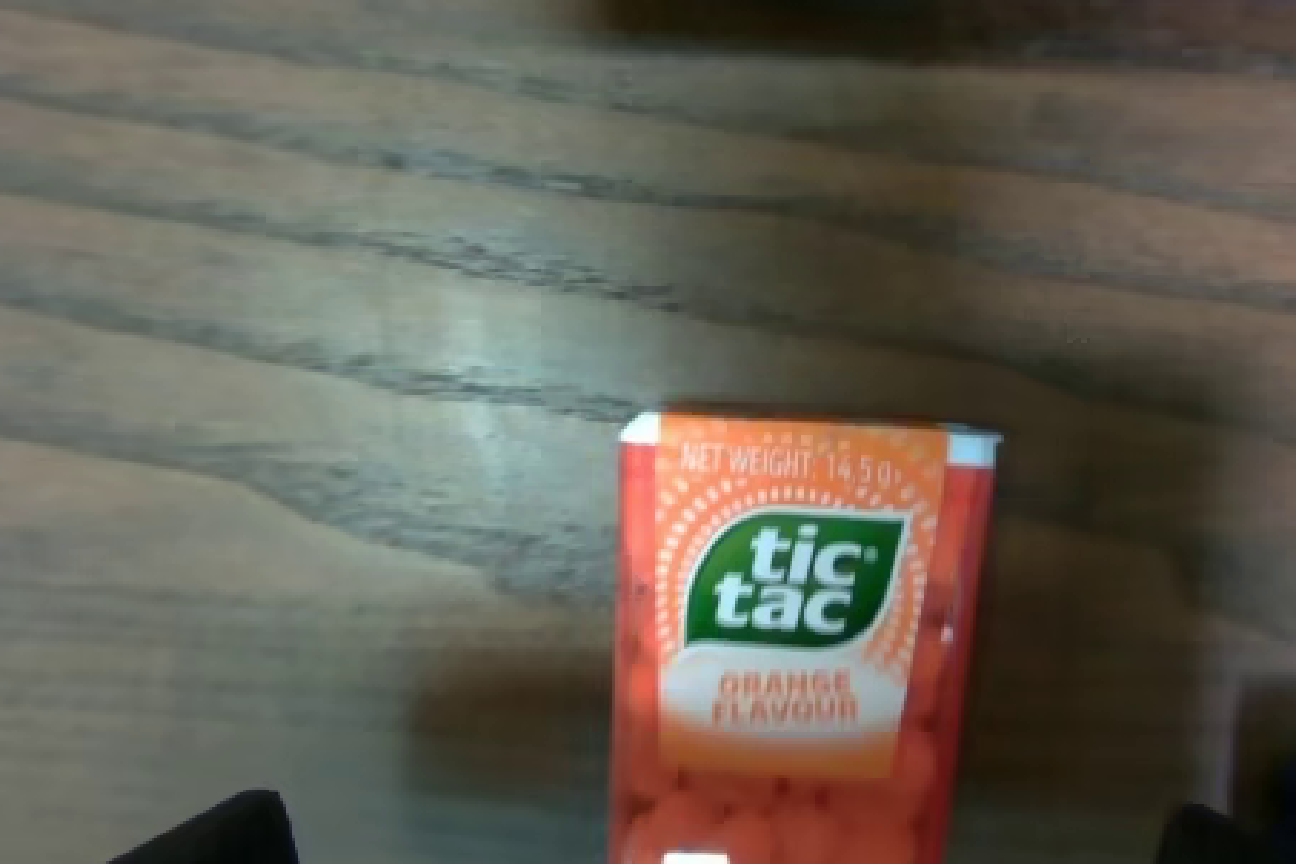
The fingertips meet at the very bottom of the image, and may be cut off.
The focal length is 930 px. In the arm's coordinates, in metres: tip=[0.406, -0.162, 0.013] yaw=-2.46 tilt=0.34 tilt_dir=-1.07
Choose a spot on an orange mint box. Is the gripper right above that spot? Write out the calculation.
Orange mint box: pixel (805, 688)
Spot straight below the gripper: (706, 817)
Error right in the picture ≈ 0.011 m
Error up in the picture ≈ 0.015 m
Picture right, in the arm's axes = (cos(yaw), sin(yaw)) = (cos(-2.46), sin(-2.46)) = (-0.777, -0.630)
Picture up, in the arm's axes = (-sin(yaw), cos(yaw)) = (0.630, -0.777)
Move = error right × picture right + error up × picture up = 0.011 × (-0.777, -0.630) + 0.015 × (0.630, -0.777) = (0.001, -0.019) m
Goal = tip + move = (0.406, -0.162) + (0.001, -0.019) = (0.407, -0.181) m
Distance to move = √(0.001² + (-0.019)²) = 0.019 m
Lined up (within 0.02 m)? 0.019 < 0.02, so yes
